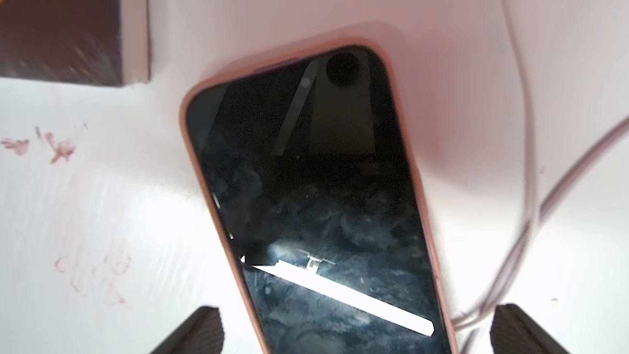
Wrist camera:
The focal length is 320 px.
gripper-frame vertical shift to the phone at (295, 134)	Up 3.9cm
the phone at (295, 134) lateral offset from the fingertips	Left 2.2cm
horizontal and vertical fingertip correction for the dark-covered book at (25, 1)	Left 9.9cm and up 7.9cm
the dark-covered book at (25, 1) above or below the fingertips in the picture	Above
